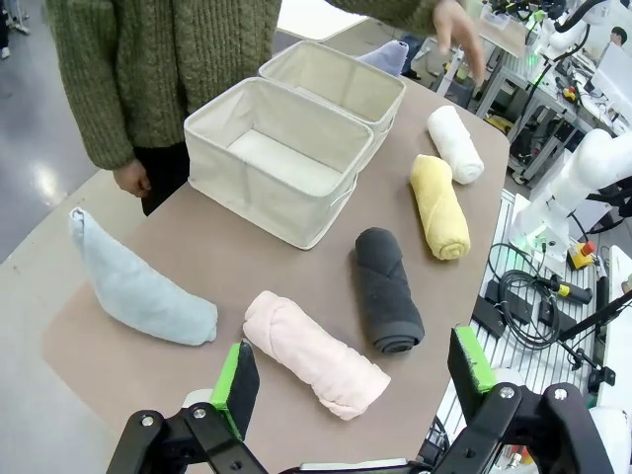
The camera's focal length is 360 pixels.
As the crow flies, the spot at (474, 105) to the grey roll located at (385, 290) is 259.9 cm.
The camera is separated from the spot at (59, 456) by 93.3 cm.
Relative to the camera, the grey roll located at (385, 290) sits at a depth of 53.1 cm.
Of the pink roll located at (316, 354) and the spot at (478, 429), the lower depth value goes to the spot at (478, 429).
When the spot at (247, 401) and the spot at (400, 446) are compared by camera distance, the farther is the spot at (400, 446).
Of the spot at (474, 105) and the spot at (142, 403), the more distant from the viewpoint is the spot at (474, 105).
